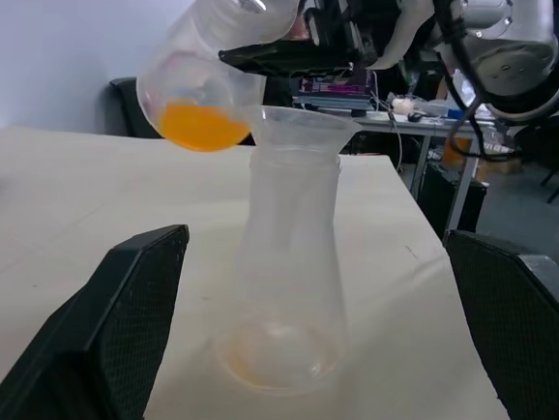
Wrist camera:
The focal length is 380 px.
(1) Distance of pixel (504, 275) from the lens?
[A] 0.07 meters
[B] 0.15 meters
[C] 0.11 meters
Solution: A
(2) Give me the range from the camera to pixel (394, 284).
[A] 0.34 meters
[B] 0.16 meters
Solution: A
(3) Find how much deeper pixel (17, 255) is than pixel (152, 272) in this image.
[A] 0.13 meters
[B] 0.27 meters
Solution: B
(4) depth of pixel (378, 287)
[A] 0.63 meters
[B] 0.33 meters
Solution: B
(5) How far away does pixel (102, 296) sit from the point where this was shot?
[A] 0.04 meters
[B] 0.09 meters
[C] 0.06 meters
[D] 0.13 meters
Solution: C
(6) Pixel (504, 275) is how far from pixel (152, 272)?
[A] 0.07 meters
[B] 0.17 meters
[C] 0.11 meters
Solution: A
